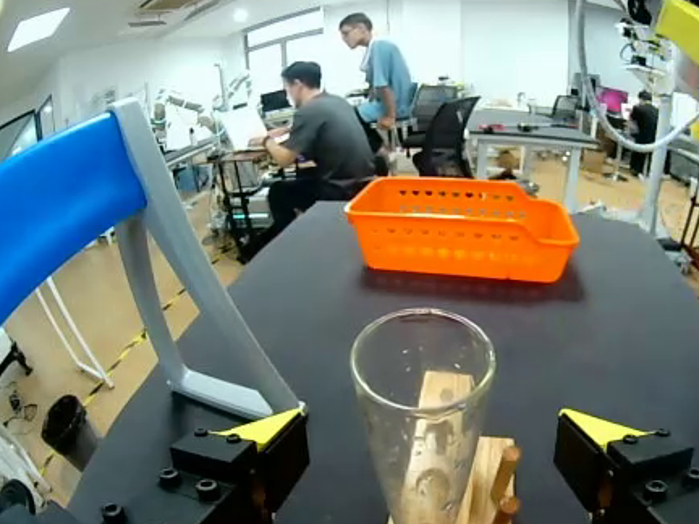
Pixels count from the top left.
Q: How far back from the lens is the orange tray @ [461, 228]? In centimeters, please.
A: Approximately 38.0 centimeters.
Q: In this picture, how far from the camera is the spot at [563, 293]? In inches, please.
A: Its depth is about 14.3 inches.
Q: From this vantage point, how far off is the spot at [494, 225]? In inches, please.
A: The spot at [494, 225] sits about 14.2 inches away.
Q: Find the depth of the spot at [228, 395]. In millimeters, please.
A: Close to 296 millimeters.
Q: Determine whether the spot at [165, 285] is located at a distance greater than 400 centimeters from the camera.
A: no
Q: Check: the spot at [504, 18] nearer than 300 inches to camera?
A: yes
